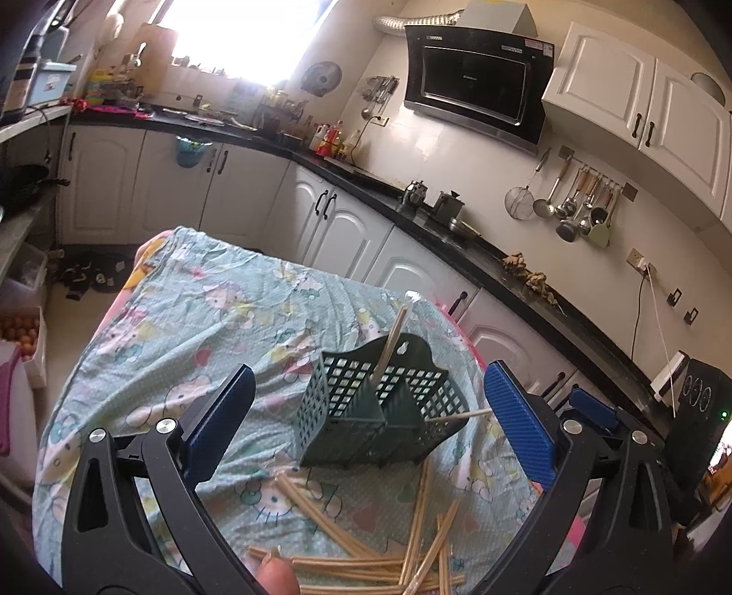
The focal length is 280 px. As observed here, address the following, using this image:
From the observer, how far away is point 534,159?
1.086 metres

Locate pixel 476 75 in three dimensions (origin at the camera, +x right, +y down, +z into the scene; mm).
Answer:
(554, -1087, 1027)

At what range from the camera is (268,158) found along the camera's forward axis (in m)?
1.314

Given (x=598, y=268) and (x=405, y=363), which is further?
(x=598, y=268)

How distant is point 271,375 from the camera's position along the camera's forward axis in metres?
0.355

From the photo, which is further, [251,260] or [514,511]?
[251,260]

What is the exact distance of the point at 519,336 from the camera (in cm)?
71.7

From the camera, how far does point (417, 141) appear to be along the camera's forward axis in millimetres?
1523

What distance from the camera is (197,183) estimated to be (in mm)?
1136

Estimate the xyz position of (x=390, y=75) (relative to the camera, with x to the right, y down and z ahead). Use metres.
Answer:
(0.185, -1.580, 1.613)

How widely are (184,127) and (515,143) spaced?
154.9 cm

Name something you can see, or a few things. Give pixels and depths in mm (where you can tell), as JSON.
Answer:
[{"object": "dark green slotted utensil basket", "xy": [384, 412]}, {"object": "light blue cartoon-print cloth", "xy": [183, 330], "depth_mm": 340}]

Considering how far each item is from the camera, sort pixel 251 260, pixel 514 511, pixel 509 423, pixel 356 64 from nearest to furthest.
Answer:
pixel 509 423 < pixel 514 511 < pixel 251 260 < pixel 356 64

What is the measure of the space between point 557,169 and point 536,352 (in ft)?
3.040

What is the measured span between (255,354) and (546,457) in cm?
38.4

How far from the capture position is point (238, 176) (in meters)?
1.268

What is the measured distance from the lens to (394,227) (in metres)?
0.997

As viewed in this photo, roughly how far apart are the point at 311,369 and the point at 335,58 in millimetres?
2166
